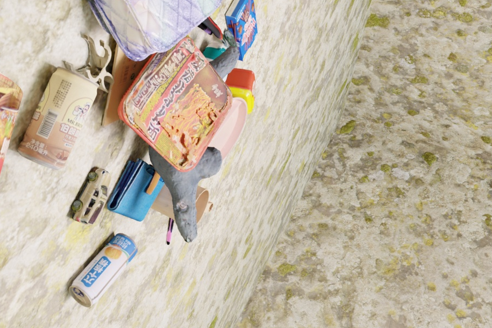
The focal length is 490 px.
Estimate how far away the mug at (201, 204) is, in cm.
101.3
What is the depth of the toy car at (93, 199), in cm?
76.8
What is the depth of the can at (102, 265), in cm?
87.0
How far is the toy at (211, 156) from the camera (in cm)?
86.8
